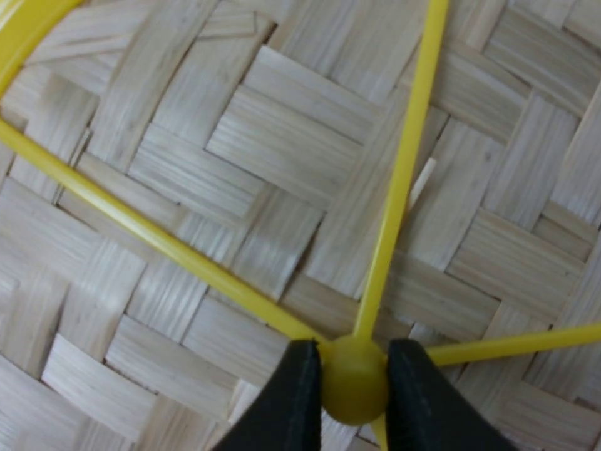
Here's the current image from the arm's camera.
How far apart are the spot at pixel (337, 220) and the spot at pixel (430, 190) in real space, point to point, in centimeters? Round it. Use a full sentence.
The vector from the spot at pixel (337, 220) to the spot at pixel (430, 190) has a length of 2 cm.
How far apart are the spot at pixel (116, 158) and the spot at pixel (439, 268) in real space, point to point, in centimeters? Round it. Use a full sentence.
The vector from the spot at pixel (116, 158) to the spot at pixel (439, 268) has a length of 8 cm.
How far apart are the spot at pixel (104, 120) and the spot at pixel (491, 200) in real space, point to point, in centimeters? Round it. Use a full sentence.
The vector from the spot at pixel (104, 120) to the spot at pixel (491, 200) has a length of 9 cm.
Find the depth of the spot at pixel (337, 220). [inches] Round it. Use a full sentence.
Looking through the camera, the spot at pixel (337, 220) is about 5 in away.
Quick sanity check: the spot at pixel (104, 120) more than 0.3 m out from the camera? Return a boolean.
False
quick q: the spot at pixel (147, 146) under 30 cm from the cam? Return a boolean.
True
